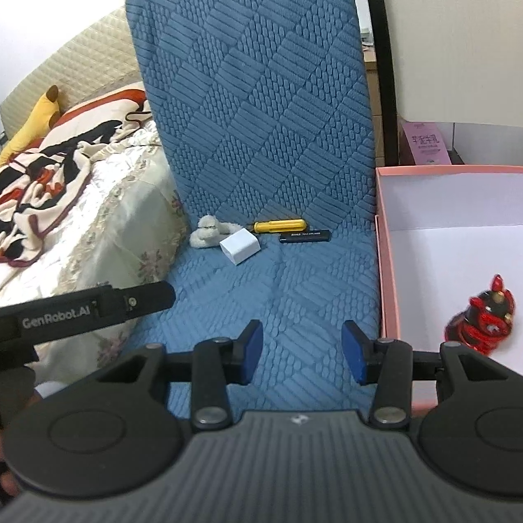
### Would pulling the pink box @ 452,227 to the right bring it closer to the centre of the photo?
no

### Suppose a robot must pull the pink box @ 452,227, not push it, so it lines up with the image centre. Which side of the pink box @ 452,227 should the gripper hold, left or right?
left

